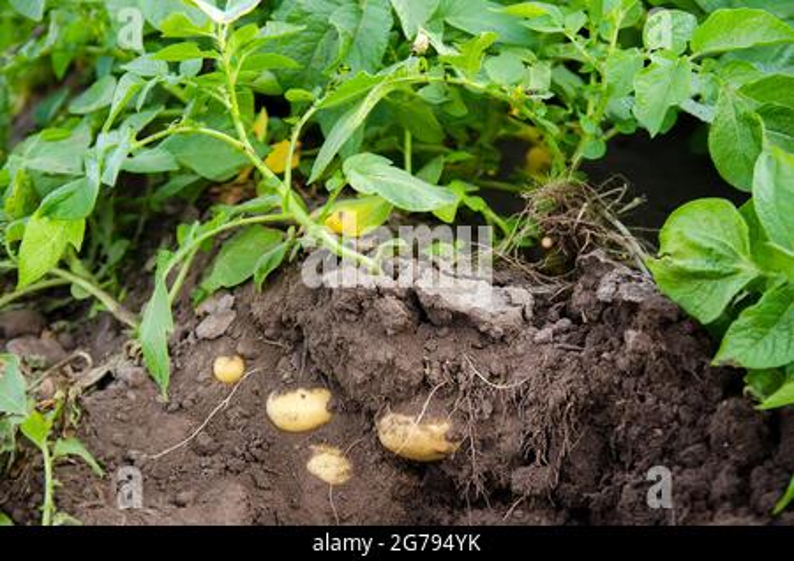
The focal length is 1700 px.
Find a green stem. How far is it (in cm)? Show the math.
Location: (602, 97)
Endpoints: (572, 173), (621, 13)
Span in the image = √((621 - 572)² + (173 - 13)²) = 167 px
Actual span ≈ 12.9 cm
Distance from the camera = focal length · actual span / span in the image = 1700 · 12.9 / 167 = 131.3 cm
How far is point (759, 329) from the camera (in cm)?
111.1
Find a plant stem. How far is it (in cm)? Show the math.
Location: (274, 179)
Endpoints: (216, 37), (371, 270)
Span in the image = √((371 - 216)² + (270 - 37)²) = 280 px
Actual span ≈ 20.0 cm
Distance from the camera = focal length · actual span / span in the image = 1700 · 20.0 / 280 = 121.4 cm
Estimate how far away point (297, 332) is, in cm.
128.0
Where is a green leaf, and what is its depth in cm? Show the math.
Location: (704, 258)
Endpoints: (697, 318), (710, 200)
Span in the image = √((710 - 697)² + (318 - 200)²) = 119 px
Actual span ≈ 8.0 cm
Distance from the camera = focal length · actual span / span in the image = 1700 · 8.0 / 119 = 114.3 cm
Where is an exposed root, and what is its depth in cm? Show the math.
Location: (577, 224)
Endpoints: (503, 240), (641, 201)
Span in the image = √((641 - 503)² + (240 - 201)²) = 143 px
Actual span ≈ 11.0 cm
Distance from the camera = focal length · actual span / span in the image = 1700 · 11.0 / 143 = 130.8 cm
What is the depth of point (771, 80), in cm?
122.2
